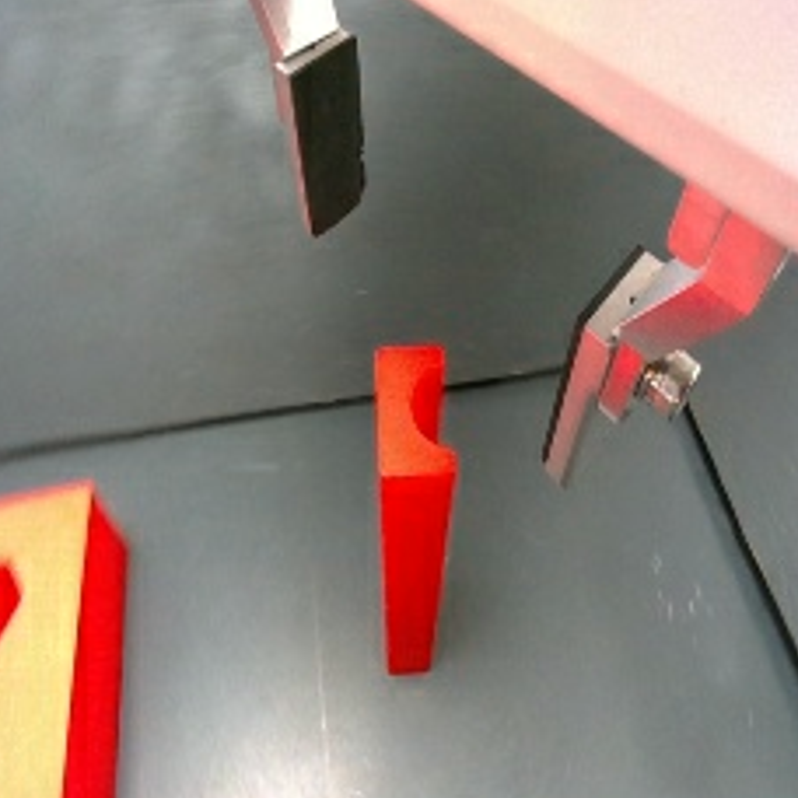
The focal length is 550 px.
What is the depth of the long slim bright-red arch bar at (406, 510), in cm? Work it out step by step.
Actual span ≈ 2.1 cm
Endpoints: (383, 511), (450, 509)
Apparent span = √((450 − 383)² + (511 − 509)²) = 67 px
Distance from the camera = focal length × actual span / apparent span = 550 × 2.1 / 67 = 17.2 cm
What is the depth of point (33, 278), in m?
0.313
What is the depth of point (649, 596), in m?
0.308
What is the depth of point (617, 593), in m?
0.308
